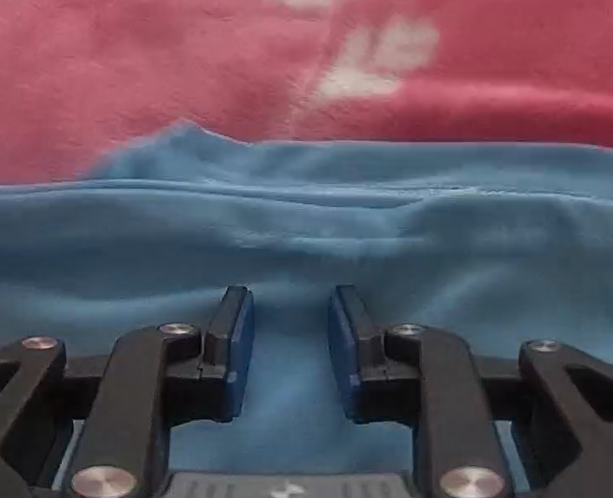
Q: Find the depth of the point at (211,398).
A: Roughly 9.2 cm.
Q: The point at (34,397) is how far from the camera?
A: Roughly 7.5 cm.
Q: camera to the point at (454,140) distance pls
A: Roughly 18.0 cm.
Q: I want the depth gap: how far behind the point at (562,387) is the point at (233,144)?
A: Roughly 11.8 cm.
Q: What distance is there between the point at (34,397) and the point at (454,140)?
A: Roughly 14.2 cm.
Q: The point at (369,144) and the point at (211,398): distance?
A: Roughly 11.0 cm.
Q: Tell me the distance from the camera to the point at (45,65).
A: Roughly 25.8 cm.
Q: Tell me how far into the scene the point at (369,144) sits, measured from the camera.
A: Roughly 18.2 cm.
